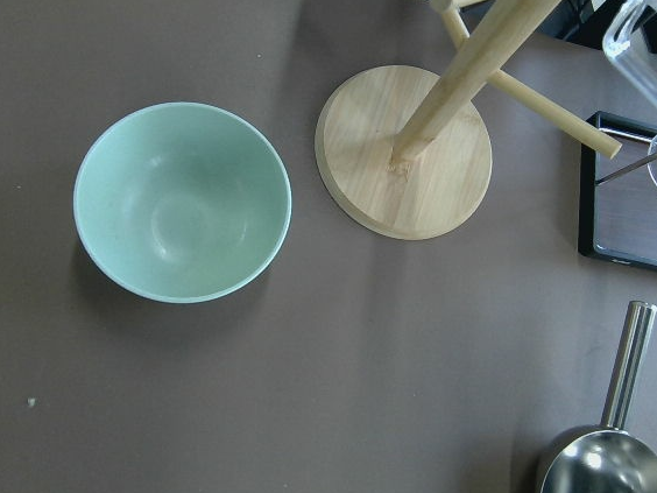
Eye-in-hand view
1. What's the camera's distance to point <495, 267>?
Approximately 0.437 metres.
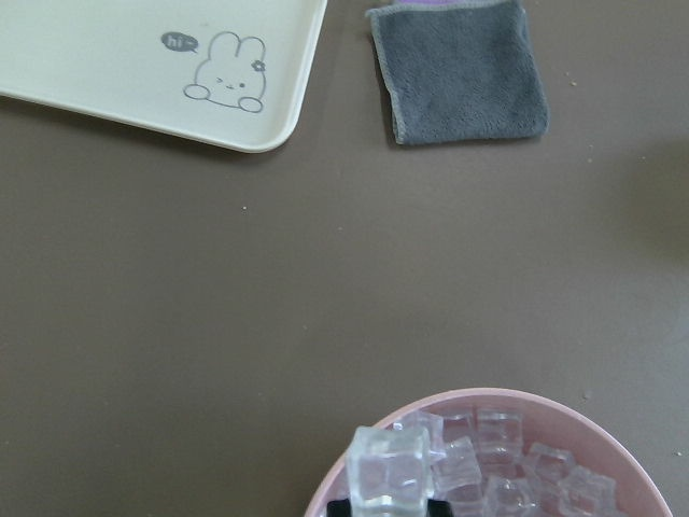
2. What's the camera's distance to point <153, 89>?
Approximately 0.378 metres.
